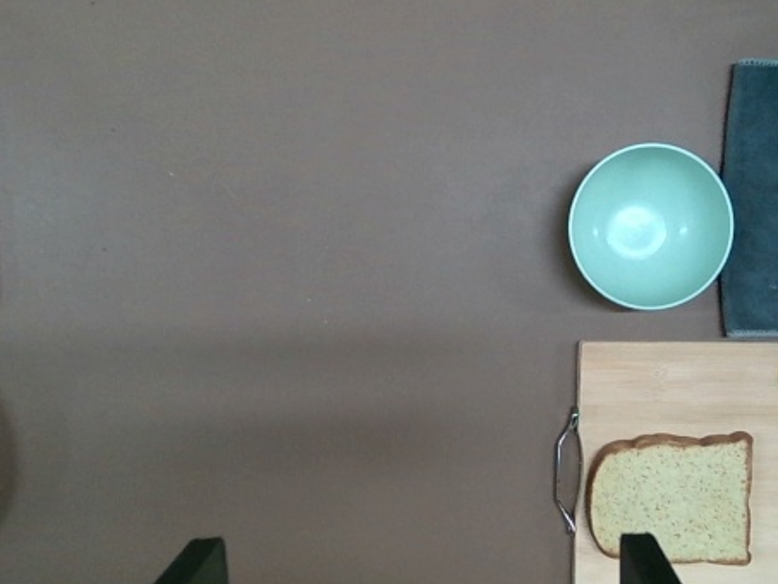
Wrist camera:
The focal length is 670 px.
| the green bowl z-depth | 573 millimetres |
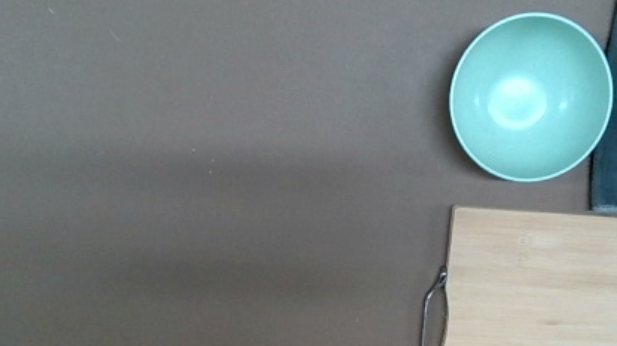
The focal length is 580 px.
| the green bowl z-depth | 504 millimetres |
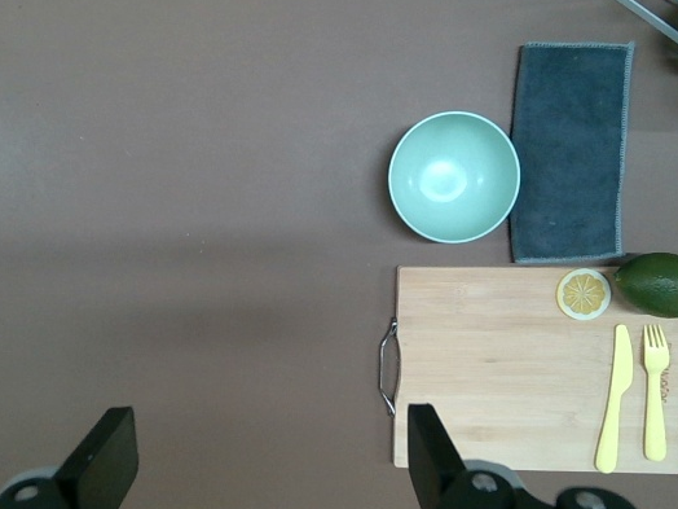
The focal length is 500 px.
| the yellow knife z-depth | 559 millimetres |
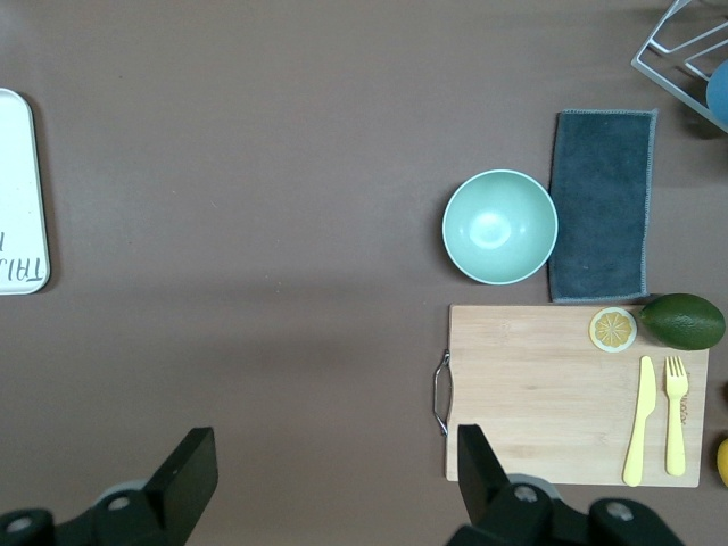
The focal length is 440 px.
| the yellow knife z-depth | 562 millimetres |
